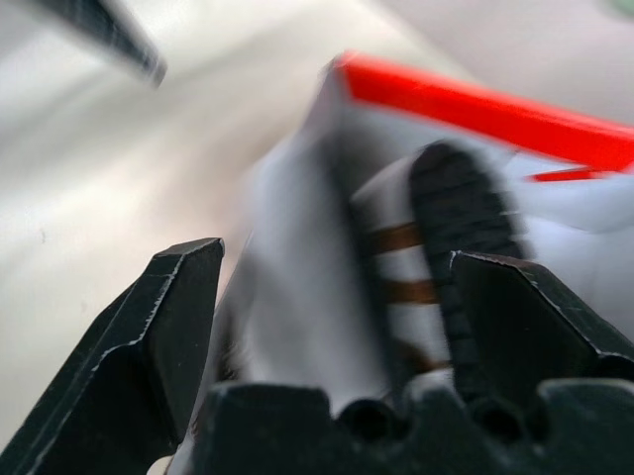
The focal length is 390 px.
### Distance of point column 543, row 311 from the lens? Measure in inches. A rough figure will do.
Roughly 3 inches.

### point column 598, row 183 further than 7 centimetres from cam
Yep.

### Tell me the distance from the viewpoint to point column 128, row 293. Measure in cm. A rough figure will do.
Roughly 7 centimetres.

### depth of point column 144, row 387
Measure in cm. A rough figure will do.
Roughly 6 centimetres.

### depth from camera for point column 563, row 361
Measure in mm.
Roughly 64 millimetres.

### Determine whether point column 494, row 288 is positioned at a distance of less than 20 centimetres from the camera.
Yep.

